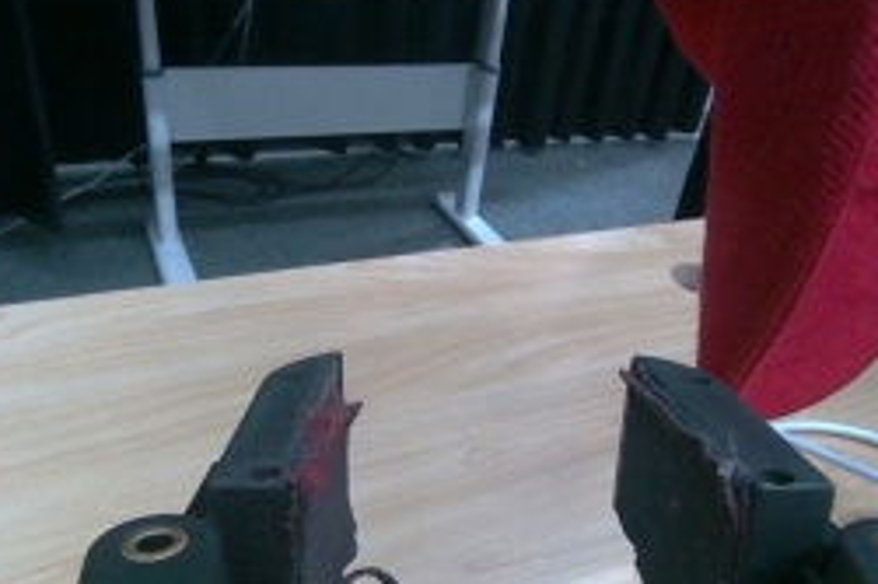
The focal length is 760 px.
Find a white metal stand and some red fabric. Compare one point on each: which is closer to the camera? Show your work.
White metal stand: at (232, 103), depth ≈ 155.2 cm
Red fabric: at (809, 54), depth ≈ 10.1 cm
Compare the depths: 10.1 < 155.2
Closer: red fabric
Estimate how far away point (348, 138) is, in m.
2.19
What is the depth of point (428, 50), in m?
1.91
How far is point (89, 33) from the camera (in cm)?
174.7
